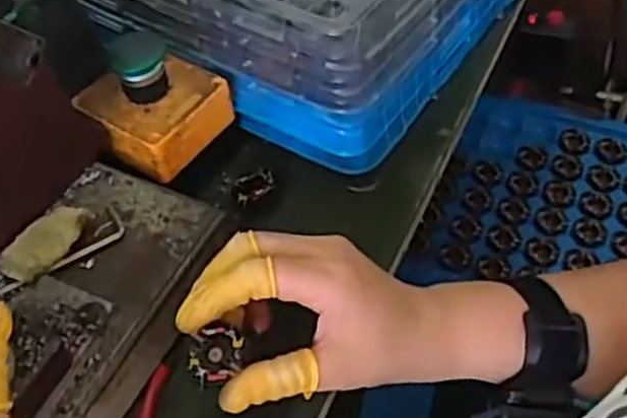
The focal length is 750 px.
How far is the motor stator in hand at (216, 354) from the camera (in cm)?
36.0
